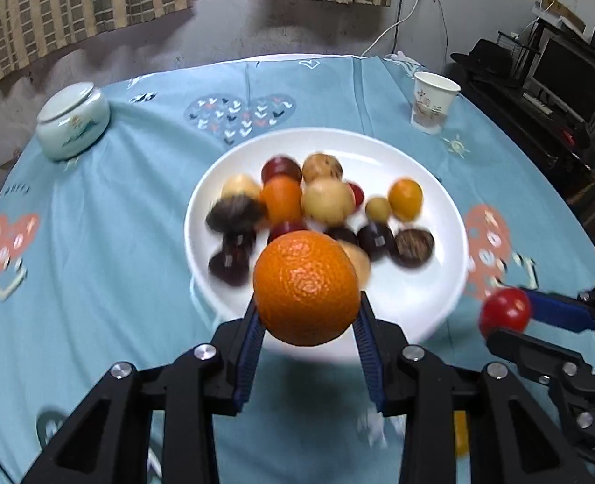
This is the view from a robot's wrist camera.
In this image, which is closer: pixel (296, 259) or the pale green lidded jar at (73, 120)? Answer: pixel (296, 259)
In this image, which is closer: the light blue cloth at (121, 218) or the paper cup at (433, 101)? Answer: the light blue cloth
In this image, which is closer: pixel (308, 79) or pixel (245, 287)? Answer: pixel (245, 287)
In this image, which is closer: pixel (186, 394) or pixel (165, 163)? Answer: pixel (186, 394)
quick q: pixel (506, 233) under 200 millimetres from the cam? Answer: no
